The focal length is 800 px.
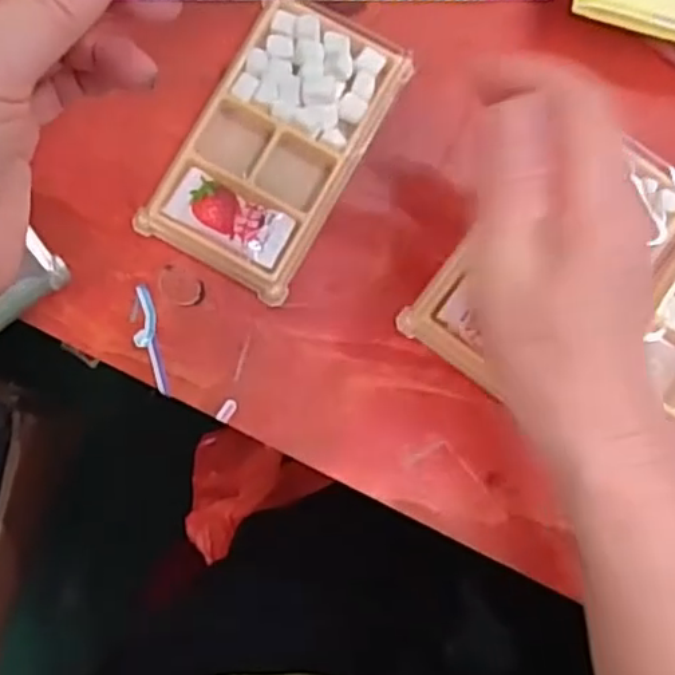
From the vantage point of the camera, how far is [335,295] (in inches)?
15.31

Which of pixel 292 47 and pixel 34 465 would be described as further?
pixel 34 465

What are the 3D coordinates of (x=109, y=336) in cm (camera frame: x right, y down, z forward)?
(-11.0, 0.0, 37.4)

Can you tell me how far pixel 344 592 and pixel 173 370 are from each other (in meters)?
0.323

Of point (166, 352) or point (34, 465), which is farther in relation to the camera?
point (34, 465)

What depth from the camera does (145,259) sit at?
0.378 metres

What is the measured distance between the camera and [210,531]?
60.4 cm

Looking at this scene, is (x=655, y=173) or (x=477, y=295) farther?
(x=655, y=173)

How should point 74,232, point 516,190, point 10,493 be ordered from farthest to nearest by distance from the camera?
point 10,493
point 74,232
point 516,190

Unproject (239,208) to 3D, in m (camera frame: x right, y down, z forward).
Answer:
(-0.048, -0.061, 0.380)

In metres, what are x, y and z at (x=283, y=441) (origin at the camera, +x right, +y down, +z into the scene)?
(-0.027, 0.049, 0.378)

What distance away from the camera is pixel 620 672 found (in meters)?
0.320

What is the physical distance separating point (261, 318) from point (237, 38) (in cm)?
13.7

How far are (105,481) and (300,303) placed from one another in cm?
59.0

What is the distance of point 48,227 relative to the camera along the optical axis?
367mm

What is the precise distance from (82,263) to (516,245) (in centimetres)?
20.0

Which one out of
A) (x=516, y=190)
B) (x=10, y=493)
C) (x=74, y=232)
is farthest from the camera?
(x=10, y=493)

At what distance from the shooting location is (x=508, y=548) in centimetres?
38.9

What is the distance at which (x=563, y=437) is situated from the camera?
299 mm

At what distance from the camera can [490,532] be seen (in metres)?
0.390

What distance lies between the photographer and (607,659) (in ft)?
1.076

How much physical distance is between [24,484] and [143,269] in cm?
38.6

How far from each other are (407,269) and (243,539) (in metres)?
0.319
